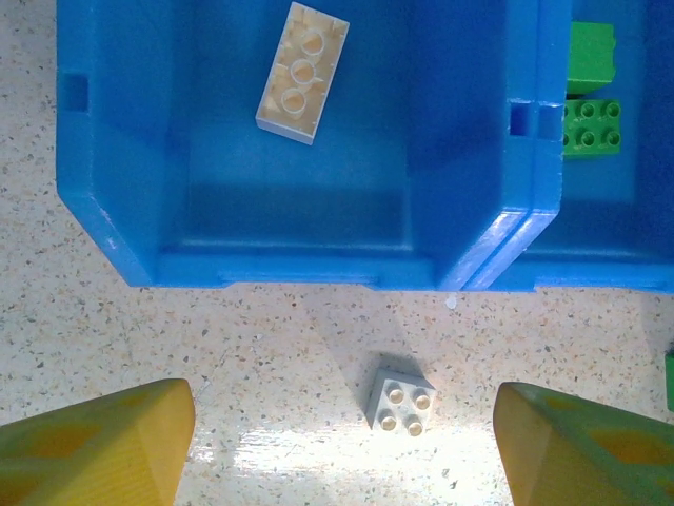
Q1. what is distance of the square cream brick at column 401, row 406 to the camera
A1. About 23.4 cm from the camera.

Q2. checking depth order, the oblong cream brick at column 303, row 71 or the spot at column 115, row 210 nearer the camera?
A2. The spot at column 115, row 210.

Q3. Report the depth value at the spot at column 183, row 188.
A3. I'd estimate 21.9 cm.

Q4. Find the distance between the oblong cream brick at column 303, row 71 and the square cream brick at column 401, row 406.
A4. approx 19.1 cm

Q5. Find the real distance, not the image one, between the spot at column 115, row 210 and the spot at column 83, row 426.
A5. 8.7 cm or so.

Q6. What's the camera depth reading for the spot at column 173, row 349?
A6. It's about 23.6 cm away.

